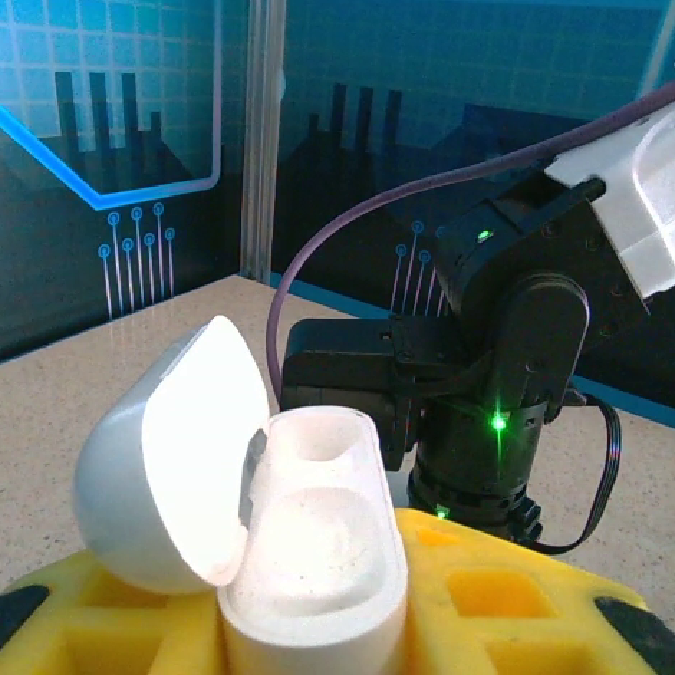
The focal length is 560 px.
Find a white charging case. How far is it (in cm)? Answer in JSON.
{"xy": [206, 491], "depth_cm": 6.1}
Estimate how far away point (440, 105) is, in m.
0.70
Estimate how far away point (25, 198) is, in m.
0.61
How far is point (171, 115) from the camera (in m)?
0.73
